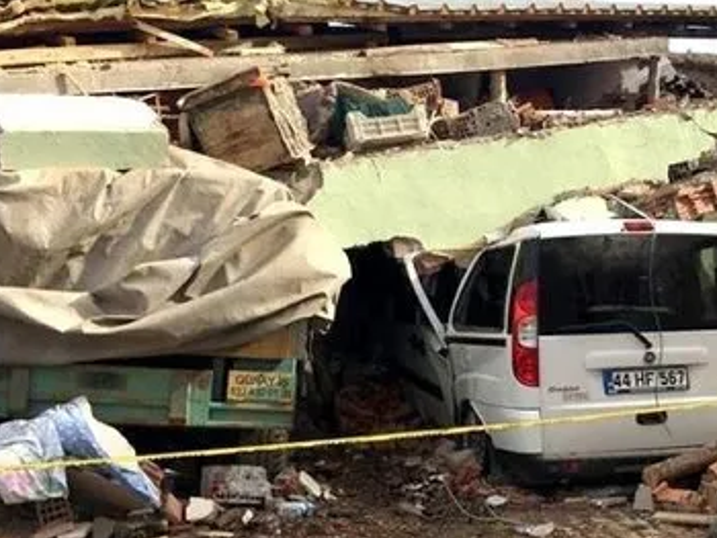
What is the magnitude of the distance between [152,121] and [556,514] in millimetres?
3816

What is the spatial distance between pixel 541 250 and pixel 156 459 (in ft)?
8.34

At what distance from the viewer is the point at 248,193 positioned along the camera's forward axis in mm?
8206

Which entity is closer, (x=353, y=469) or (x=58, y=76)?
(x=353, y=469)

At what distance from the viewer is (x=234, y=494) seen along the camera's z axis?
7.39 metres

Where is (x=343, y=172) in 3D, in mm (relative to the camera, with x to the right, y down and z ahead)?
(-111, -730, 9568)

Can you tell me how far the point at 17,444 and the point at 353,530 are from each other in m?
1.85

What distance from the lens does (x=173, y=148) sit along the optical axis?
347 inches

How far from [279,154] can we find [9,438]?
3.14 metres

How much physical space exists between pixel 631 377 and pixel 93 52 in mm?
5863

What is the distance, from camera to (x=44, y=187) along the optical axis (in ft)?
25.8

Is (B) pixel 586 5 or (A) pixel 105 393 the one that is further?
(B) pixel 586 5

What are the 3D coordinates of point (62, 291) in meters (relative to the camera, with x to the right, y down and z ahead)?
(-1.76, 0.13, 7.78)

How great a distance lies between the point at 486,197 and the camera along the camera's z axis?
10165 millimetres

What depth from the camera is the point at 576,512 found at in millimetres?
7273

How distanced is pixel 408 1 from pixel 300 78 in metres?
4.08

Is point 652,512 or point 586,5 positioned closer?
point 652,512

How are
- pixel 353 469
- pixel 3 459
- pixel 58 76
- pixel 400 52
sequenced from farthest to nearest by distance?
pixel 400 52 → pixel 58 76 → pixel 353 469 → pixel 3 459

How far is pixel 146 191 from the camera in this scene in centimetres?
811

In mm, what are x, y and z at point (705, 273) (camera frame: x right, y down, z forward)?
(2127, 27, 7539)

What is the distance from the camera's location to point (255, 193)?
8.21m

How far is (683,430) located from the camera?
7.51 meters

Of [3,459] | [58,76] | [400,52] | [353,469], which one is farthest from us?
[400,52]
